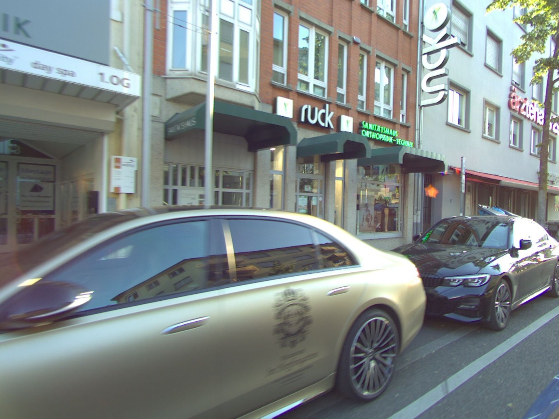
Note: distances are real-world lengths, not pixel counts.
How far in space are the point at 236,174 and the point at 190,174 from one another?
8.33ft

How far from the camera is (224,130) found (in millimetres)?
7014

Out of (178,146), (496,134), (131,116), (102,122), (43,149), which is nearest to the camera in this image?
(102,122)

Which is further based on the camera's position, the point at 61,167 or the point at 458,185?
the point at 458,185

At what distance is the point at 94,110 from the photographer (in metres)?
5.17

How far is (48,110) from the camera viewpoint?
4808 millimetres

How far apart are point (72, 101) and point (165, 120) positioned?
1.49m

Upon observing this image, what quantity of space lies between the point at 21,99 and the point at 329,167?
20.7 ft

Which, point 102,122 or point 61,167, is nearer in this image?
point 102,122

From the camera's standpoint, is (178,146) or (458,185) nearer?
(178,146)

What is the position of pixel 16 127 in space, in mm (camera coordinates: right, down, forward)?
(-3924, -1186, 5267)

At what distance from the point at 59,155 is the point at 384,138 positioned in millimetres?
9137

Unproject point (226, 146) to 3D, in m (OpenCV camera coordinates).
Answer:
(-1.08, -1.23, 7.09)

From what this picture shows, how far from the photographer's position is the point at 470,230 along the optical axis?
6.53 meters

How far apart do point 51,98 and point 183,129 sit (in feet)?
6.99

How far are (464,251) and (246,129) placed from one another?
4.72m

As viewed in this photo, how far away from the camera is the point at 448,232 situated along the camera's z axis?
6746 millimetres

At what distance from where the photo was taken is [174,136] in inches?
252

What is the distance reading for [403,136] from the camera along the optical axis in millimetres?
11033

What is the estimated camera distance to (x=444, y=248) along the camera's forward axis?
503cm

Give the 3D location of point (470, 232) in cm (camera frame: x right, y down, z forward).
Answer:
(363, 41, 651)

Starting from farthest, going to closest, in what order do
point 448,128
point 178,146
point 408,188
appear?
point 448,128 > point 408,188 > point 178,146

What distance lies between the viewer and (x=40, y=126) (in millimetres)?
5205
